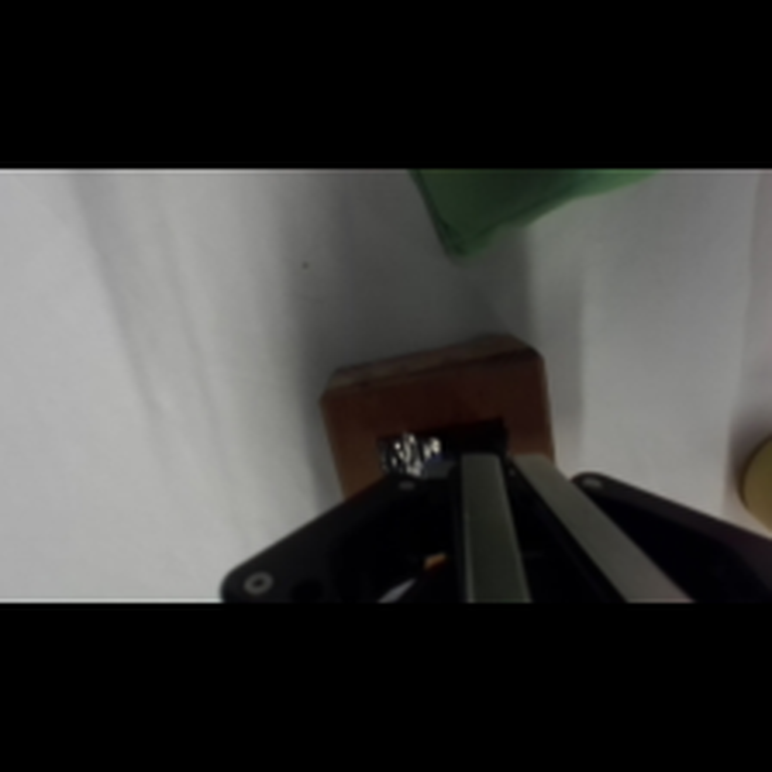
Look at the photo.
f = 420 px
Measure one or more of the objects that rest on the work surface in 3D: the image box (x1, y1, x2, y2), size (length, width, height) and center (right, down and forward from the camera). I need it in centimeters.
1. brown wooden box: [321, 334, 555, 496]; [8.8, 4.7, 4.1]; [2.1, 0.9, 18.3] cm

